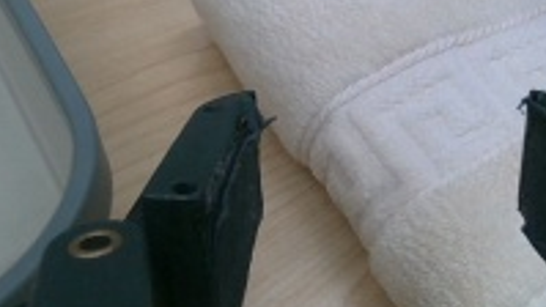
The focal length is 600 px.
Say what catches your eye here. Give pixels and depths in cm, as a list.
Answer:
- bin (42,69): 13.3 cm

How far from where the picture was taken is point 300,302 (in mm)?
192

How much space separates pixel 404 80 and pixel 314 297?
7.5 cm

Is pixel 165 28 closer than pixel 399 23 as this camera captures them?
No

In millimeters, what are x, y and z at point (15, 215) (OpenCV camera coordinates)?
(-85, 20, 207)

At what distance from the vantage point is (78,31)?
10.33 inches

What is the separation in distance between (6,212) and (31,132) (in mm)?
32

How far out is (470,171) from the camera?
0.17 metres

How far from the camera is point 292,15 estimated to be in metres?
0.20

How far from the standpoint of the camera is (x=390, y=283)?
0.558ft

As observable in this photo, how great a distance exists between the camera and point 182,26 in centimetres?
26.5

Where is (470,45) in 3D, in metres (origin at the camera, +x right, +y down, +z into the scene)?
(0.068, -0.037, 0.196)

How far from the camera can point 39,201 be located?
21.0cm

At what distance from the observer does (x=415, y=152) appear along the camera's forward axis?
175 millimetres

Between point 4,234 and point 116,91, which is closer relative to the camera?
point 4,234

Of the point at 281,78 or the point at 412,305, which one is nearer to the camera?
the point at 412,305

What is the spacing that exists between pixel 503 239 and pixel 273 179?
0.282 ft

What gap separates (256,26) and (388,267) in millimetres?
94
